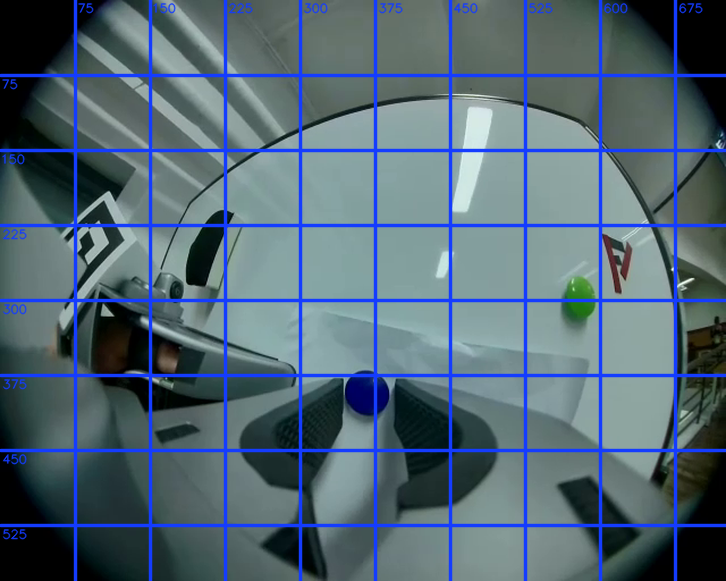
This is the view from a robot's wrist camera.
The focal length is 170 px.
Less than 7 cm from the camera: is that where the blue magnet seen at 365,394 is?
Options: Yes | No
No
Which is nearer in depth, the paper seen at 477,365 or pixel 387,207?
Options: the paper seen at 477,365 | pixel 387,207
the paper seen at 477,365
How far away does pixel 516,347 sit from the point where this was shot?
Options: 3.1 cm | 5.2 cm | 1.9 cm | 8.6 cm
8.6 cm
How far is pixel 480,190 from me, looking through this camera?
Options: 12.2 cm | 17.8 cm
12.2 cm
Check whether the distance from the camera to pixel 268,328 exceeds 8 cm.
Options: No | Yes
Yes
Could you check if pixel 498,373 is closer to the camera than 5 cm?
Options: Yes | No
No
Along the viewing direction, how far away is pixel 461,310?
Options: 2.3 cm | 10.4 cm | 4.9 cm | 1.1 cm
10.4 cm
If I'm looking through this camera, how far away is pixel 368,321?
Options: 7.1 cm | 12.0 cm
12.0 cm
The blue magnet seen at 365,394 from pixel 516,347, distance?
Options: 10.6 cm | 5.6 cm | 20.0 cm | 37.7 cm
10.6 cm
